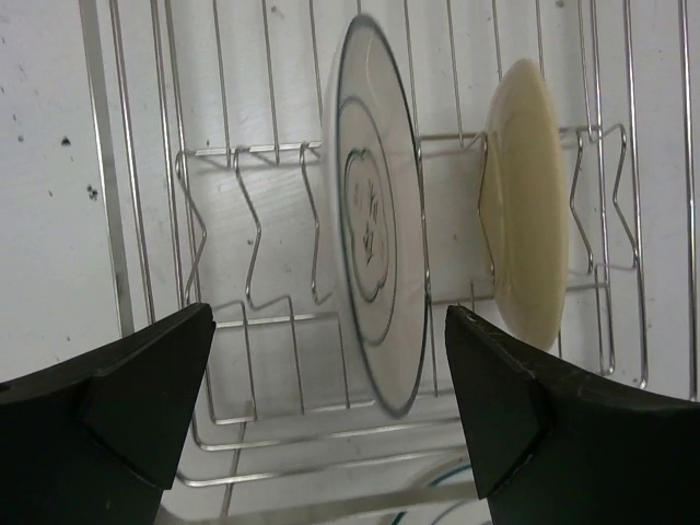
The rack at (256,420) stays put; to reach it, must the tan plate at (523,208) move farther from the camera or closer to it?
farther
Horizontally in the photo, is the path from the tan plate at (523,208) to the rack at (256,420) to the right or to the left?
left
Vertical direction only, in the image: which way is the tan plate at (523,208) from the rack at (256,420), up or down?
up
